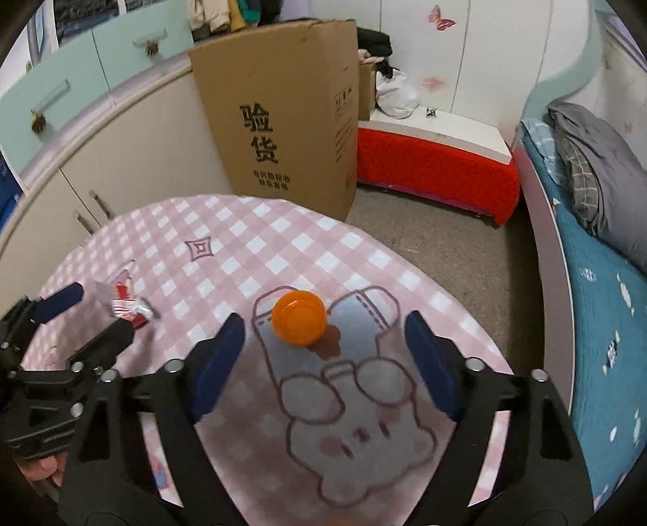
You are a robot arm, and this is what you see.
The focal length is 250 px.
| the cardboard box near (367, 70) observed depth | 30.3 in |
| Euclidean the orange bottle cap near (299, 314)–the cardboard box near (367, 70) | 38.6 in |
| breadth of the orange bottle cap | 1.2 in |
